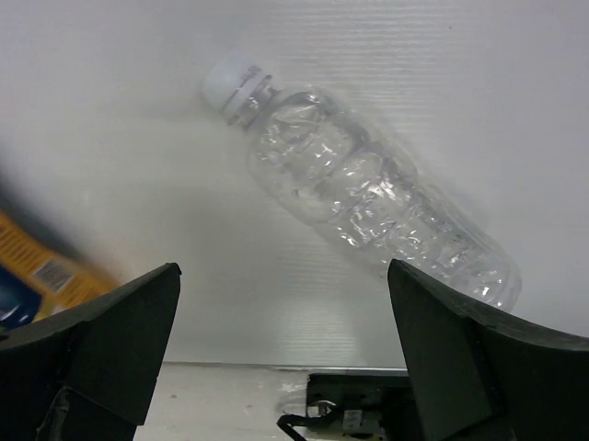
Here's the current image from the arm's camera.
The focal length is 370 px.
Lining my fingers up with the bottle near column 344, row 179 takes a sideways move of 1.5 inches right.
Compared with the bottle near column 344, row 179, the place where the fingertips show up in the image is lower.
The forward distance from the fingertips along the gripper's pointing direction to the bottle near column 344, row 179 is 3.7 inches.
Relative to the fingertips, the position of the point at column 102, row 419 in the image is lower.
